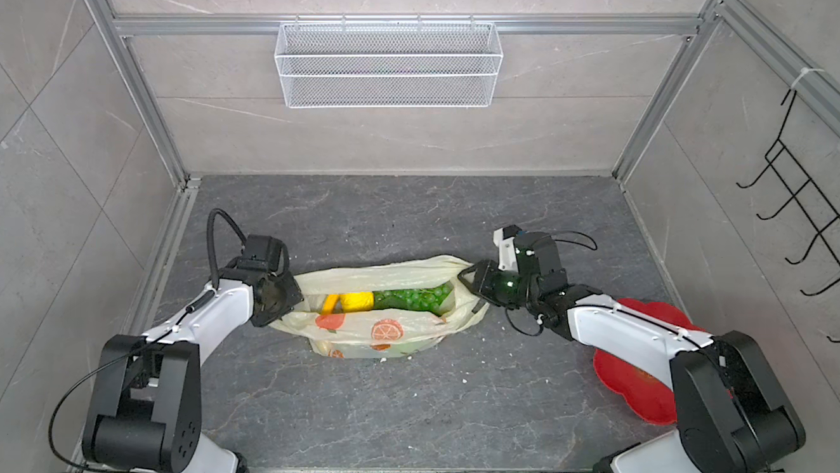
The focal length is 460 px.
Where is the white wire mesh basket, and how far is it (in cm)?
(422, 70), 90.2 cm
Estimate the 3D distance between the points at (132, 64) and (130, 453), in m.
0.827
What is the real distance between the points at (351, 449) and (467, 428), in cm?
20.9
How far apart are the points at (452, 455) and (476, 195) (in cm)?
62.3
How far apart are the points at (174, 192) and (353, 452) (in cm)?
83.7
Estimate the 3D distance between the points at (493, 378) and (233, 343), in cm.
52.2
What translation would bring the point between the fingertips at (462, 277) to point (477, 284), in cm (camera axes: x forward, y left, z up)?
-10.5, -0.7, 0.1
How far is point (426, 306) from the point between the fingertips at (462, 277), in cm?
10.6
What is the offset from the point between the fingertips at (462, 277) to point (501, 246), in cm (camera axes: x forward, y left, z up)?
-6.1, -6.0, 6.4
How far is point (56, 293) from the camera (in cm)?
80.7
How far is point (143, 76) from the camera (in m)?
1.033
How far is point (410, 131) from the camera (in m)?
1.168
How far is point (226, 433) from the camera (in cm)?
82.6
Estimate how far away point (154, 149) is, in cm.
115.3
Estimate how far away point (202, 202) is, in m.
1.181
